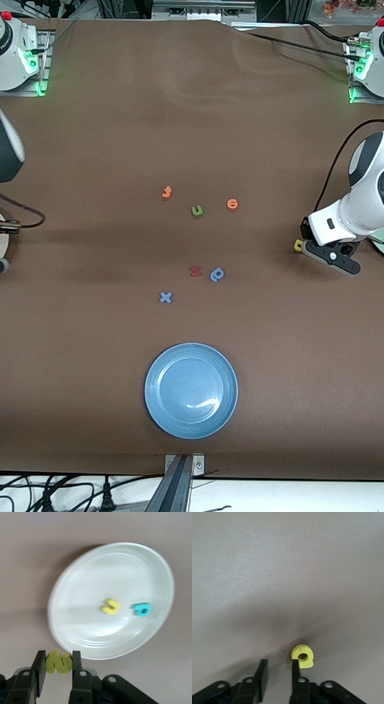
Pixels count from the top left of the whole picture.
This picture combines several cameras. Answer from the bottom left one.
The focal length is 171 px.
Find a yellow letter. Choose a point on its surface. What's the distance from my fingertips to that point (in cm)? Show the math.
Where the fingertips would meet: at (60, 661), depth ≈ 16.4 cm
Yellow letter: at (57, 662), depth ≈ 14.9 cm
Ahead = object depth − fingertip depth = 14.9 − 16.4 = -1.5 cm
Right of the fingertips ≈ -0.1 cm
Down from the fingertips ≈ -0.4 cm
Distance = √(ahead² + right² + down²) = √((-1.5)² + (-0.1)² + (-0.4)²) = 1.6 cm
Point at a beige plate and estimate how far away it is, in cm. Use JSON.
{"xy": [74, 585], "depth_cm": 24.9}
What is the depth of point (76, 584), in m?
0.25
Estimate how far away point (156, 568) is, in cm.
25.5
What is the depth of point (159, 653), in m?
0.36
